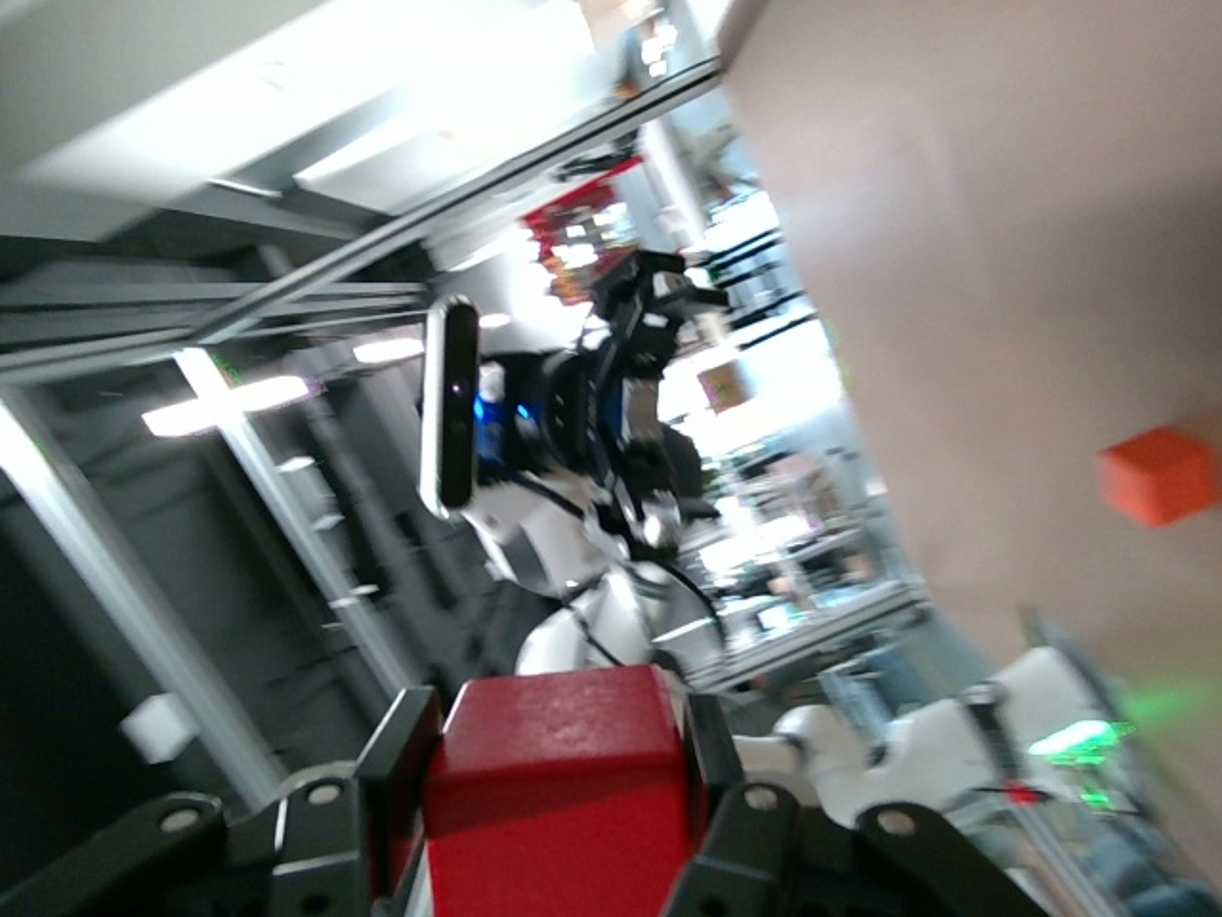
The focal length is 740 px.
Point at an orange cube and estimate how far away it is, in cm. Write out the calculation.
Location: (1158, 476)
Opposite edges: (1148, 430), (1178, 520)
Size in pixels = √((1178 - 1148)² + (520 - 430)²) = 95 px
Actual size ≈ 7.3 cm
Distance = focal length · actual size / size in pixels = 740 · 7.3 / 95 = 56.9 cm
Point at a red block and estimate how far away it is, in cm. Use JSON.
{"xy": [554, 784], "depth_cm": 13.4}
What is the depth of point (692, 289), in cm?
34.1
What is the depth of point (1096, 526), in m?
0.743
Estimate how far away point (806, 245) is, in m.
1.352
